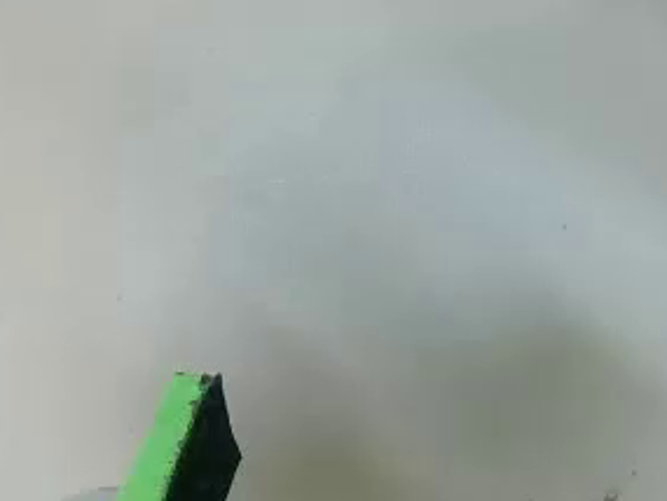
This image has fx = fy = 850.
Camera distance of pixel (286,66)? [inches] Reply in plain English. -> The camera sees pixel (286,66) at a depth of 9.6 in.
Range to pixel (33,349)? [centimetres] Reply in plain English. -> Along the camera's viewing axis, pixel (33,349) is 24.8 cm out.
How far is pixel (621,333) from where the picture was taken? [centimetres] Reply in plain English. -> From where the picture was taken, pixel (621,333) is about 24.5 cm away.
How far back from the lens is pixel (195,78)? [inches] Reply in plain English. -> Pixel (195,78) appears at a camera distance of 9.7 in.
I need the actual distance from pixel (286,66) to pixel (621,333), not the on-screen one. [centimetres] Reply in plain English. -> The estimated distance from pixel (621,333) to pixel (286,66) is 12.9 cm.
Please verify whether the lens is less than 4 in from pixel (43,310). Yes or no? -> No.
